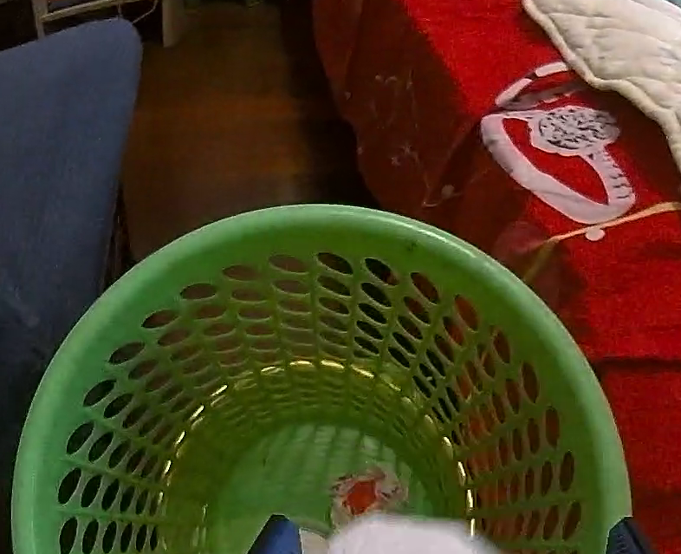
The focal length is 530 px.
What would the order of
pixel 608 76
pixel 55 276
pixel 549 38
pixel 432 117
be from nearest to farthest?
pixel 55 276
pixel 608 76
pixel 549 38
pixel 432 117

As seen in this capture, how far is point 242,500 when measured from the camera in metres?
0.403

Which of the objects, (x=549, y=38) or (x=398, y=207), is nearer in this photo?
(x=549, y=38)

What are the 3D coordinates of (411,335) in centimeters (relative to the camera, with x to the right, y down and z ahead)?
(4.1, 3.3, 30.2)

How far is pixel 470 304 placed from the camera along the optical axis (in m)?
0.261

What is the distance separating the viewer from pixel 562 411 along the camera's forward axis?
218 millimetres

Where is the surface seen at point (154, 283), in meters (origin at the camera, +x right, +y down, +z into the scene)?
(-0.084, 0.000, 0.232)

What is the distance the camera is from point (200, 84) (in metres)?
1.172

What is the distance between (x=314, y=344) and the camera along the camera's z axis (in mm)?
350

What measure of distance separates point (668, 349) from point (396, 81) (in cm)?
42.1

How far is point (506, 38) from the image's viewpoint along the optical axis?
433 mm

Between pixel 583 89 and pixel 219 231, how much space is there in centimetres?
29.2

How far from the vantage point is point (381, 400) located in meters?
0.411

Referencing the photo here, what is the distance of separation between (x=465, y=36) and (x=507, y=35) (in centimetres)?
3.9

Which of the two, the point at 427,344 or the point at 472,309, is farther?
the point at 427,344

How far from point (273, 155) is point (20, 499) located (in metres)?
0.891

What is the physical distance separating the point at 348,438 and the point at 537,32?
0.392 metres

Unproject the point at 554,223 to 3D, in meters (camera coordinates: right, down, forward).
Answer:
(0.128, -0.036, 0.308)

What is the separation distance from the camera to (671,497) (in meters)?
0.200

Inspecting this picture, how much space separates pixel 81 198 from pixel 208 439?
0.200 metres

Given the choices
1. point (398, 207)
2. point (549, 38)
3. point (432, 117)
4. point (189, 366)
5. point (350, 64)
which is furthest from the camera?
point (350, 64)

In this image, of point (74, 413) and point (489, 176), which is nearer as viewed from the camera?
point (74, 413)

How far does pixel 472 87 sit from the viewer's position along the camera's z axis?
1.334 ft
